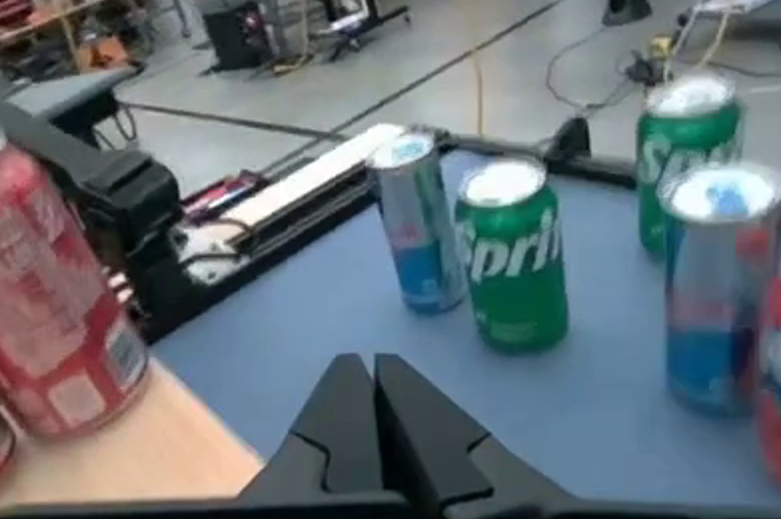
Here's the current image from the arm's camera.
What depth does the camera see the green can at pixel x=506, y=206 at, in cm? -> From where the picture was taken, the green can at pixel x=506, y=206 is about 39.1 centimetres away.
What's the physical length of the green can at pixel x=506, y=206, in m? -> Physically, the green can at pixel x=506, y=206 is about 0.127 metres in length.
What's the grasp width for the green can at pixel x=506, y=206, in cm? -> The green can at pixel x=506, y=206 measures 5.9 centimetres across.
